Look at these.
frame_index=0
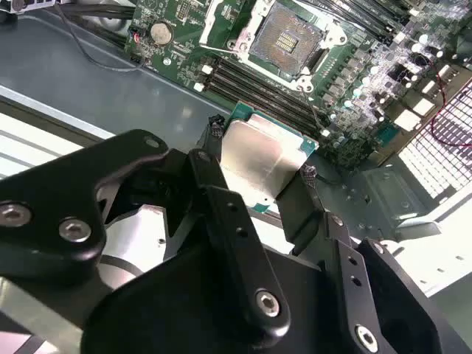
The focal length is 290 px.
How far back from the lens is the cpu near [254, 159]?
14.9 centimetres
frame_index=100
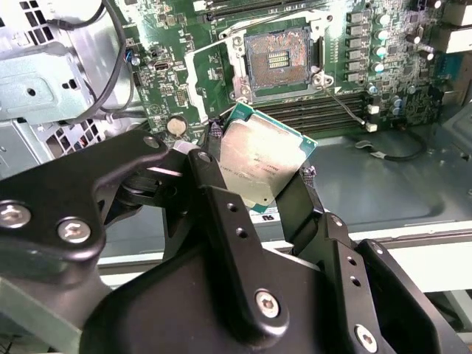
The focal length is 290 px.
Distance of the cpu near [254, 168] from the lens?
14.8 centimetres
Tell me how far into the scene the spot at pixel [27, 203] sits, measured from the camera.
6.1 centimetres
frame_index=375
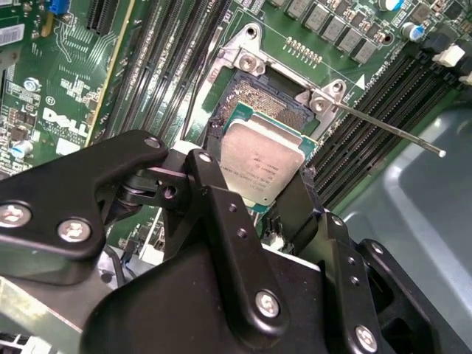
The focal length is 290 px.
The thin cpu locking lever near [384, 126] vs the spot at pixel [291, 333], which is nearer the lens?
the spot at pixel [291, 333]
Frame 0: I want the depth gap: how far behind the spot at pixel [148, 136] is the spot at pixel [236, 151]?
3.8 centimetres
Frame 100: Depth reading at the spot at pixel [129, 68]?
27.9 centimetres
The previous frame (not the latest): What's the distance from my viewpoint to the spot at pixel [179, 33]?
26.3 centimetres
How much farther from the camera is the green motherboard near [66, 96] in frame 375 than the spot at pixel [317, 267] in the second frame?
6.9 centimetres
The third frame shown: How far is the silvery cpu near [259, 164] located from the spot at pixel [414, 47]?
9.7 centimetres
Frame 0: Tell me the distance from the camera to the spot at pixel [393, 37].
27.1 centimetres
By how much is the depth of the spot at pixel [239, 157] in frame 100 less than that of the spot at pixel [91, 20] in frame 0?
15.2 centimetres
